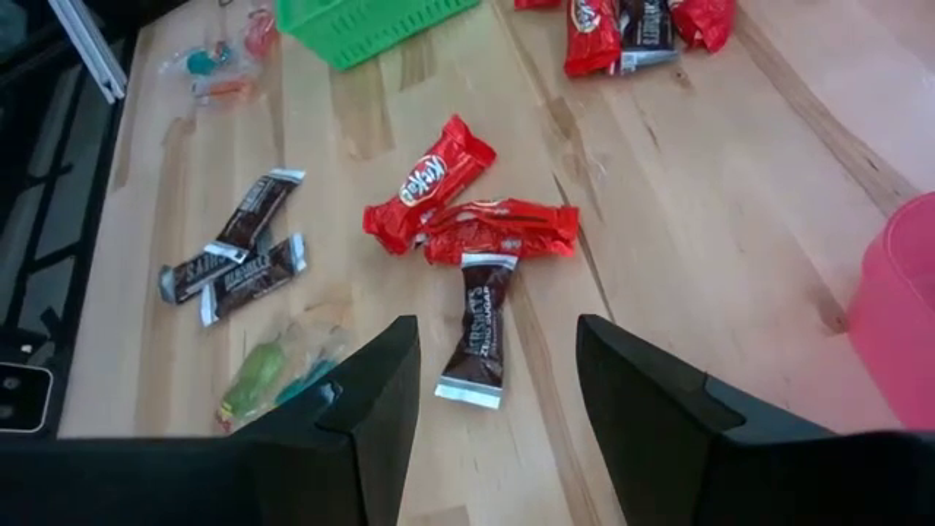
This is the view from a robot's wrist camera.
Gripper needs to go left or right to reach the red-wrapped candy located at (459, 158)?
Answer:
left
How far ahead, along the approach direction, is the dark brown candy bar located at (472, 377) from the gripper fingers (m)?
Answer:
approximately 0.092 m
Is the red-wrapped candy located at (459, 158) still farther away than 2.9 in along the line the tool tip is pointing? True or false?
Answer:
true
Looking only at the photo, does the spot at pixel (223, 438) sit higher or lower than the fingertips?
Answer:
lower
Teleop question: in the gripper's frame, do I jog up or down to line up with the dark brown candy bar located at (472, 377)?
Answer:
down
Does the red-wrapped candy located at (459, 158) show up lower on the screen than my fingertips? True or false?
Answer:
false
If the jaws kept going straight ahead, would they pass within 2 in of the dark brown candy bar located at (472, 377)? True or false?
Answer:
false
